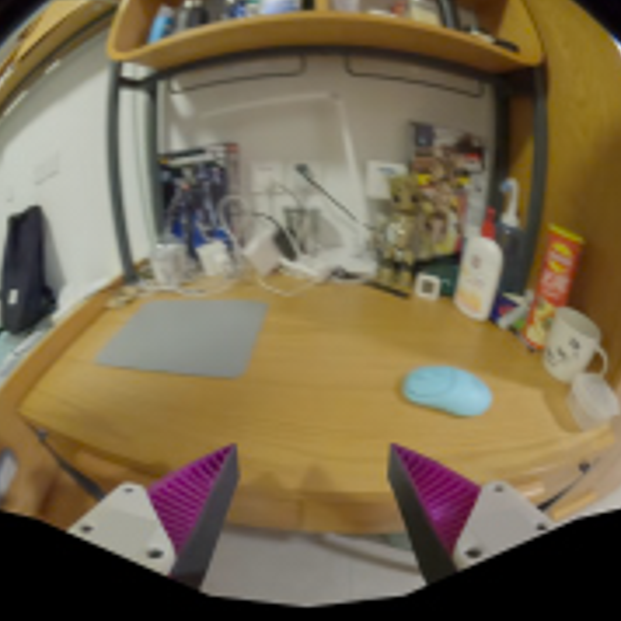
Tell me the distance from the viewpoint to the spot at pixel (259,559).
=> Approx. 73 cm
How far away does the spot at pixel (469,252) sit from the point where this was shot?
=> Approx. 49 cm
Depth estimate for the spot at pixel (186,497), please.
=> Approx. 10 cm
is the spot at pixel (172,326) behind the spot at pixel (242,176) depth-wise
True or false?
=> False
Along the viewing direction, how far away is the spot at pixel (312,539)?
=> Approx. 81 cm
